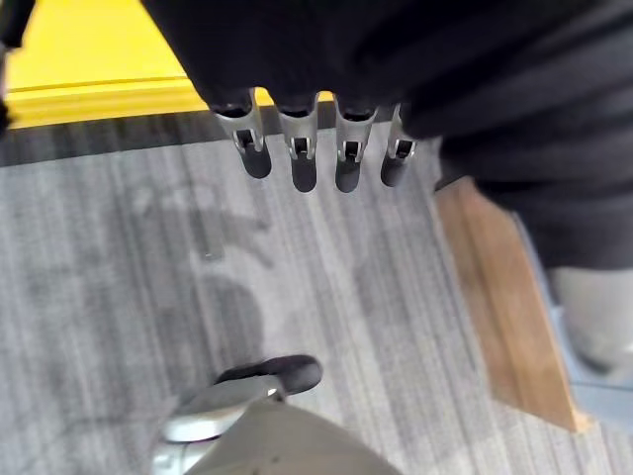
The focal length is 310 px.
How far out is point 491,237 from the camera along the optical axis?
0.629 metres

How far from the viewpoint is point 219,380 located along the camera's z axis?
556 mm

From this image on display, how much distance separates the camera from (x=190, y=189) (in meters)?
0.599

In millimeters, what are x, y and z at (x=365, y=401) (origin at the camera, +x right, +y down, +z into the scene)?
(81, 286, 613)

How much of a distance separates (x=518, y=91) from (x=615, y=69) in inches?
0.47

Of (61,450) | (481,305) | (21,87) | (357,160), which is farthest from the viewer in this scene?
(481,305)

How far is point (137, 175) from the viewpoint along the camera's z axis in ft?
1.910

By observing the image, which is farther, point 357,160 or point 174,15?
point 357,160

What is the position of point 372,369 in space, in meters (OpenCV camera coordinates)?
(0.098, 0.231, 0.632)

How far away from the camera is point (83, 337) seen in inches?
20.62

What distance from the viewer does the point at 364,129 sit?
0.426 feet

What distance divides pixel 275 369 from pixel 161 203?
380mm

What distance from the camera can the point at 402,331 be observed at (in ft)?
2.152

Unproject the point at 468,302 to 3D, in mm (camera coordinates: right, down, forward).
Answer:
(328, 103, 706)

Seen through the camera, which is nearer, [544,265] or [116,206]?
[544,265]

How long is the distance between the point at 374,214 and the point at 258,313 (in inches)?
12.59

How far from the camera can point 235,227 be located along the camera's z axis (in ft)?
1.995

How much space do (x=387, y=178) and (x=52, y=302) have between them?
614 mm

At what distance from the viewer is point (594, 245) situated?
0.217ft

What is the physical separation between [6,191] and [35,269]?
14.5 centimetres

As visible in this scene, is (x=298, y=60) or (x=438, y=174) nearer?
(x=298, y=60)

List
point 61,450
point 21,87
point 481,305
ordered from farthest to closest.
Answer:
point 481,305 > point 61,450 > point 21,87

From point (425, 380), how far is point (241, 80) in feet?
2.272
